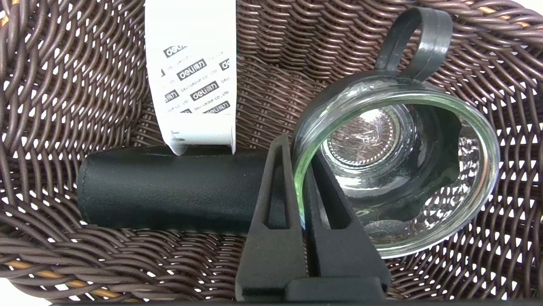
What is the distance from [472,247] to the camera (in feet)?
0.592

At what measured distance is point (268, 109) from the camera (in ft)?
0.731

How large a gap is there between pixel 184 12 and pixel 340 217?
10.1 centimetres

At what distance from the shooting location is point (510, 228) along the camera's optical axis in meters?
0.164

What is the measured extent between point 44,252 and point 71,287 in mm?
19

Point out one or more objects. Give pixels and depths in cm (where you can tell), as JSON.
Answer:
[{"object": "black case", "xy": [169, 191], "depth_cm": 14.6}, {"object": "white disc", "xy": [193, 72], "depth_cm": 11.7}, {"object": "clear glass cup", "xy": [395, 170]}]

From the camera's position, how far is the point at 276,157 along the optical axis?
137mm

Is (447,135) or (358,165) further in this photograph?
(358,165)

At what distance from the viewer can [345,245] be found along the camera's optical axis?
9.0 cm

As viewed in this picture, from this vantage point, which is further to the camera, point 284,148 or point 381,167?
point 381,167

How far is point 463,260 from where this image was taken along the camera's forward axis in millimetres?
182

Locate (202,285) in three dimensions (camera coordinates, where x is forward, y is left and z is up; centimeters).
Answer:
(13.2, 3.4, -6.3)

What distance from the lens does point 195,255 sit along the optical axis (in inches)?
5.99

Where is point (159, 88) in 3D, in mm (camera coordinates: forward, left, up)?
(118, 48, 29)

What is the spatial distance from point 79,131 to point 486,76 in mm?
259

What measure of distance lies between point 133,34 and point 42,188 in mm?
111

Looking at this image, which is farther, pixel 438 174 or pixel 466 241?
pixel 466 241

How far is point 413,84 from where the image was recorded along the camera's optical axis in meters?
0.129
